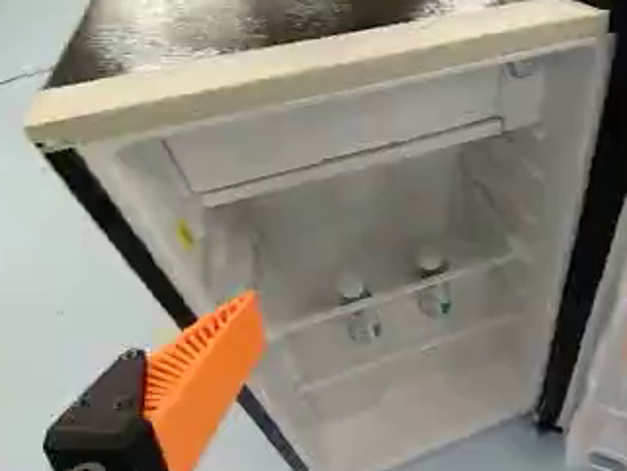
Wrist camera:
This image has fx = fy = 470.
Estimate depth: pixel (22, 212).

165.0 centimeters

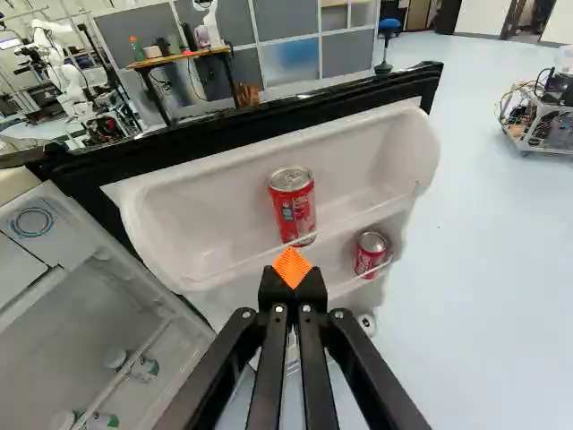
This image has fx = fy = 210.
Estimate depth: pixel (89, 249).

32.4 centimeters

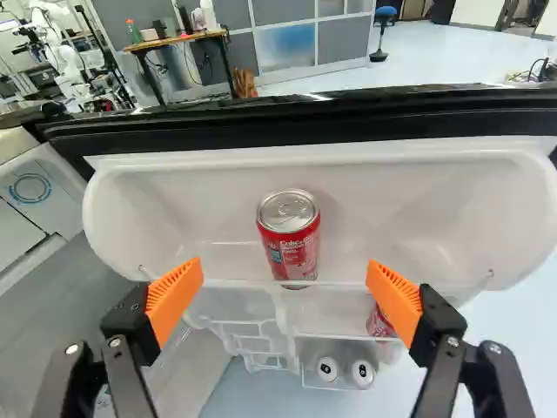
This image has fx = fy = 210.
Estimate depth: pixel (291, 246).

17.3 centimeters

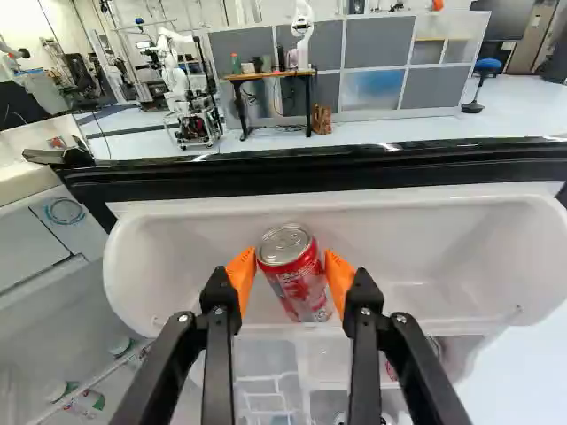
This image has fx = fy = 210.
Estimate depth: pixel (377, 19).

233.9 centimeters

